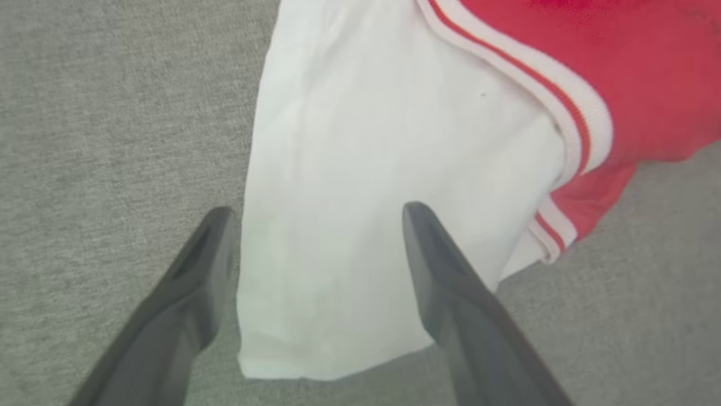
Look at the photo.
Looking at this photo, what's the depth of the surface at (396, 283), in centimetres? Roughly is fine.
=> About 14 centimetres.
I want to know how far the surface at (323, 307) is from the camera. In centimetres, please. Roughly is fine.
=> It's 14 centimetres away.
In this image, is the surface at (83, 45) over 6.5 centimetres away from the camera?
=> Yes
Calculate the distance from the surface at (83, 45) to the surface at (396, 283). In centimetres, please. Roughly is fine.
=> Close to 14 centimetres.
